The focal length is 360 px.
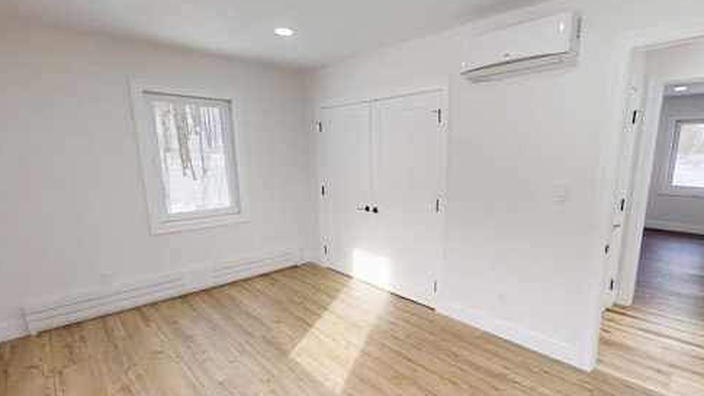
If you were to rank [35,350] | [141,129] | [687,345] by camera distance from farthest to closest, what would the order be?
[141,129] > [35,350] > [687,345]

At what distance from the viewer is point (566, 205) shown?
220cm

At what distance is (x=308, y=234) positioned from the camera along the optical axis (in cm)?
473

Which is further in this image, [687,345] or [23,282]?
[23,282]

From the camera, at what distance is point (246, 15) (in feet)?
8.79

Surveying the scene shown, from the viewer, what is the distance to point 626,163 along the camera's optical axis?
8.75ft

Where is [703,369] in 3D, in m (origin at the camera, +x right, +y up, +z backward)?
(2.40, -1.17, -2.10)

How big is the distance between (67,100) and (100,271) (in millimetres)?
1453

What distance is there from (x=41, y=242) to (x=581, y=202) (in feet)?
13.4

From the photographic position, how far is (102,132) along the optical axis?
3.33 m

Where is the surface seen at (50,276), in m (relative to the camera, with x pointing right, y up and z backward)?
(-2.45, -0.66, -3.19)

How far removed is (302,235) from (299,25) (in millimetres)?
2590

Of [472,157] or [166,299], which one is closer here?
[472,157]

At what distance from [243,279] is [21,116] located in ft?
7.53

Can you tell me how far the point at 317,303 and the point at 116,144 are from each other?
7.46 feet

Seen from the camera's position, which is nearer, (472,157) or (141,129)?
(472,157)

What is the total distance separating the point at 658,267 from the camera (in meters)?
4.12

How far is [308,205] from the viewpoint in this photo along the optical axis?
4683 millimetres

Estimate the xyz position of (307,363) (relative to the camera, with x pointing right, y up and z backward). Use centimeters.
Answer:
(-30, -117, -248)

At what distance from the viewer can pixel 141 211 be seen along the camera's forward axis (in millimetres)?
3574

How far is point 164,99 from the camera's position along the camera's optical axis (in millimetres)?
3699

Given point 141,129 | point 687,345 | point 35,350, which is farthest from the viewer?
point 141,129

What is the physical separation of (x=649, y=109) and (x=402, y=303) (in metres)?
2.78
